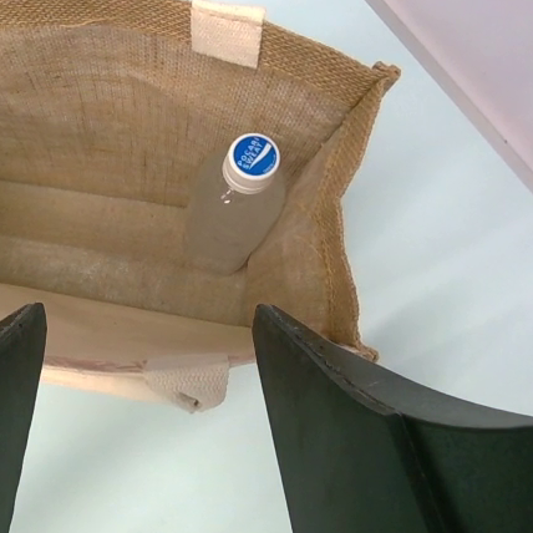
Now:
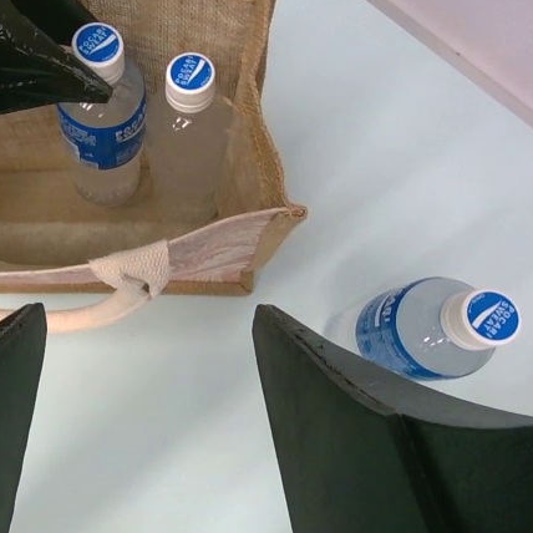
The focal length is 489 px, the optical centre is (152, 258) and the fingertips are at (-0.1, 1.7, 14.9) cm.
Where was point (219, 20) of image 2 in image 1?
[306, 110]
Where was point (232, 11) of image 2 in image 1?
[323, 107]
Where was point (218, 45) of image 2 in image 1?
[296, 130]
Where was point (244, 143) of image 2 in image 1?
[308, 249]
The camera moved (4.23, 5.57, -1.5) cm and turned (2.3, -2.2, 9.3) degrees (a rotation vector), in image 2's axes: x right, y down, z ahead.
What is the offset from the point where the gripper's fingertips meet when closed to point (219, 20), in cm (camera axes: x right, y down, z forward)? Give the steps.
In image 1: (306, 110)
Lens distortion: small
With the camera's turn undone = (306, 110) rotated by (-2.3, 2.2, -9.3) degrees = (300, 105)
Shift in y = 105 - 20 = 85 px
Pixels from centre = 105 - 258 = -153 px
Depth = (focal length * move down - pixels from centre * move ahead) / shift = (489 * 5.57 - (-153) * (-1.5)) / 85 = (2723.73 - 229.5) / 85 = 2494.23 / 85 = 29.3 cm
Right of the camera: about 4.1 cm
Down from the camera: about -14.4 cm
From the fingertips = (right, down, depth) - fingertips = (4.1, -14.4, 29.3) - (-0.1, 1.7, 14.9) = (4.2, -16.1, 14.4) cm
Between the fingers? no
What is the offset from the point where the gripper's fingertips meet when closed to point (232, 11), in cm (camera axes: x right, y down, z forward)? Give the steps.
In image 1: (323, 107)
Lens distortion: small
With the camera's turn undone = (323, 107) rotated by (-2.3, 2.2, -9.3) degrees = (317, 99)
Shift in y = 99 - 11 = 88 px
Pixels from centre = 99 - 258 = -159 px
Depth = (focal length * move down - pixels from centre * move ahead) / shift = (489 * 5.57 - (-159) * (-1.5)) / 88 = (2723.73 - 238.5) / 88 = 2485.23 / 88 = 28.2 cm
Right of the camera: about 4.6 cm
Down from the camera: about -14.4 cm
From the fingertips = (right, down, depth) - fingertips = (4.6, -14.4, 28.2) - (-0.1, 1.7, 14.9) = (4.7, -16.1, 13.3) cm
Between the fingers? no
